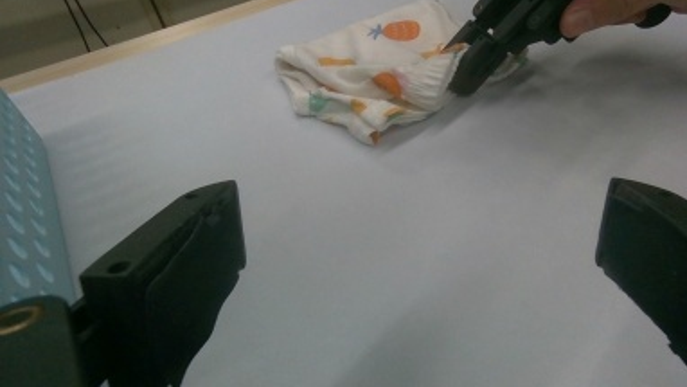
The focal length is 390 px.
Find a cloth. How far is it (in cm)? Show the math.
Position in the image: (365, 76)
Opposite edges: (294, 106), (465, 49)
Apparent size = √((465 - 294)² + (106 - 49)²) = 180 px
Real size ≈ 11.6 cm
Distance from the camera = focal length × real size / apparent size = 390 × 11.6 / 180 = 25.1 cm
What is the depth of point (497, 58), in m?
0.23
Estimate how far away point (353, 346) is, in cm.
14.7
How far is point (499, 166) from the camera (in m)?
0.21
